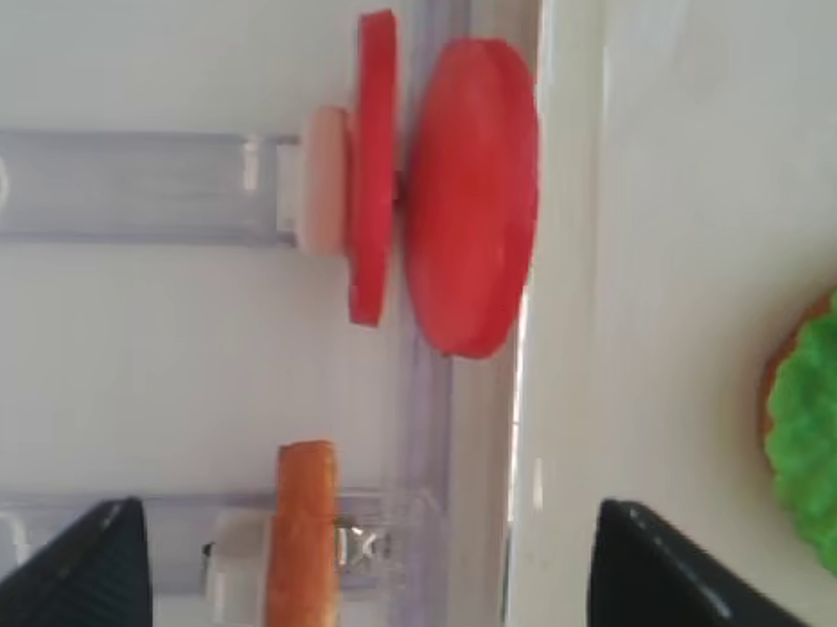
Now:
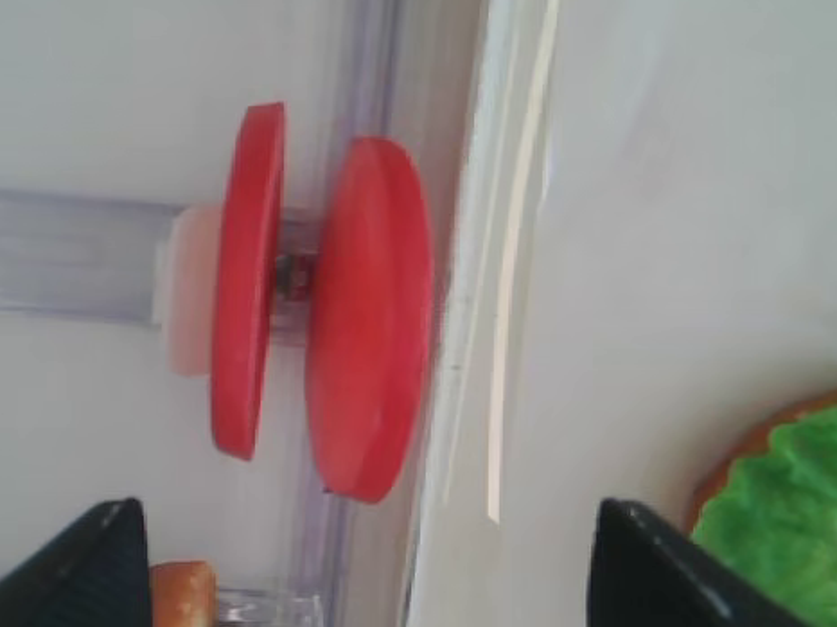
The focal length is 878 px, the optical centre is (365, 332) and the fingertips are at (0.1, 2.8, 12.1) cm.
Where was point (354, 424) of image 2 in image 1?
[471, 285]
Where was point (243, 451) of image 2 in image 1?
[373, 319]
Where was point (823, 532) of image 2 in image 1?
out of view
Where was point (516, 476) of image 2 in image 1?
[601, 356]
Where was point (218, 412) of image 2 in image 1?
[353, 287]
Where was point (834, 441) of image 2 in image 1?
out of view
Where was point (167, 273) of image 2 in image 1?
[296, 174]
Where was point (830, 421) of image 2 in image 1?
out of view
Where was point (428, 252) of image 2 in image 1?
[536, 124]
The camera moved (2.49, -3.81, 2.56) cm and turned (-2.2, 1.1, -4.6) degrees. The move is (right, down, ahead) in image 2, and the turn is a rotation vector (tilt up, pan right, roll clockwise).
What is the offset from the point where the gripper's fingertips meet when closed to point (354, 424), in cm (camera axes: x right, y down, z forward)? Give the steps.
Same point in image 1: (471, 285)
Lens distortion: small
Without the rotation = (471, 285) rotated by (2.2, -1.1, 4.6) degrees = (459, 259)
Parallax in y = 259 - 424 = -165 px
Pixels from centre = 259 - 332 = -73 px
Depth = (focal length × move down - pixels from centre × move ahead) / parallax = (878 × (-3.81) - (-73) × 2.56) / (-165) = (-3345.18 - (-186.88)) / (-165) = -3158.3 / (-165) = 19.1 cm
Right of the camera = (x - centre x) × depth / focal length = (354 - 365) × 19.1 / 878 = -0.2 cm
Down from the camera = (y - centre y) × depth / focal length = (424 - 332) × 19.1 / 878 = 2.0 cm
From the fingertips = (right, down, depth) - fingertips = (-0.2, 2.0, 19.1) - (0.1, 2.8, 12.1) = (-0.3, -0.8, 7.0) cm
Between the fingers? no
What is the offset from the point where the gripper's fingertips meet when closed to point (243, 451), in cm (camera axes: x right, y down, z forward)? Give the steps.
Same point in image 1: (373, 319)
Lens distortion: small
Without the rotation = (373, 319) rotated by (2.2, -1.1, 4.6) degrees = (359, 285)
Parallax in y = 285 - 451 = -166 px
Pixels from centre = 285 - 332 = -47 px
Depth = (focal length × move down - pixels from centre × move ahead) / parallax = (878 × (-3.81) - (-47) × 2.56) / (-166) = (-3345.18 - (-120.32)) / (-166) = -3224.86 / (-166) = 19.4 cm
Right of the camera = (x - centre x) × depth / focal length = (243 - 365) × 19.4 / 878 = -2.7 cm
Down from the camera = (y - centre y) × depth / focal length = (451 - 332) × 19.4 / 878 = 2.6 cm
From the fingertips = (right, down, depth) - fingertips = (-2.7, 2.6, 19.4) - (0.1, 2.8, 12.1) = (-2.8, -0.2, 7.3) cm
Between the fingers? no
